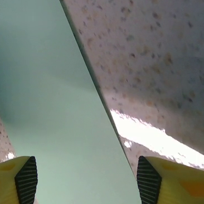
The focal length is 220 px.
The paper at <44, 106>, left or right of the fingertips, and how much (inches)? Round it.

1 in left or so.

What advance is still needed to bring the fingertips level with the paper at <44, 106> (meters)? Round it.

About 0.06 m.

